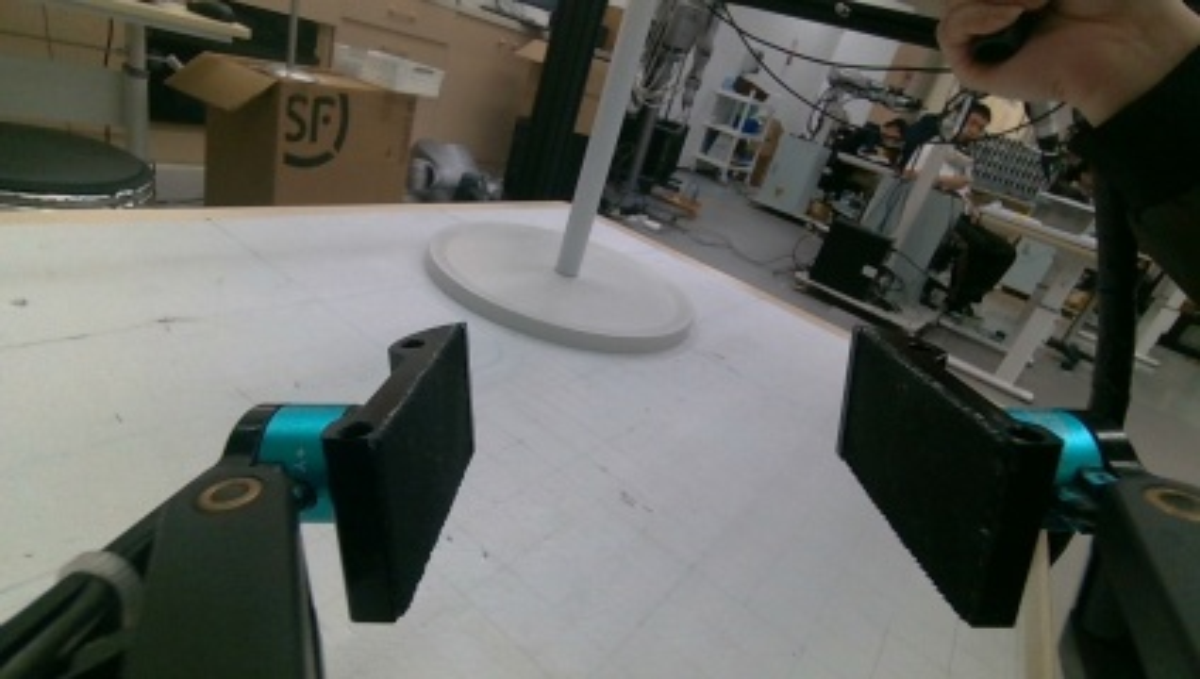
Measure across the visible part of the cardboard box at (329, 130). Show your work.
Actual size ≈ 55.0 cm
Opposite edges: (208, 130), (408, 130)
Size in pixels = 408 − 208 = 200 px
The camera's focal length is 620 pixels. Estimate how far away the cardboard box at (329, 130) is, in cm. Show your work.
Distance = focal length × actual size / size in pixels = 620 × 55.0 / 200 = 170.5 cm
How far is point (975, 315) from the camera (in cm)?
343.9
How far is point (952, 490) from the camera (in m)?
0.081
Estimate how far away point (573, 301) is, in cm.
43.0
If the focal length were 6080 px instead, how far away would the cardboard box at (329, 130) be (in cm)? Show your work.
Distance = focal length × actual size / size in pixels = 6080 × 55.0 / 200 = 1672.0 cm
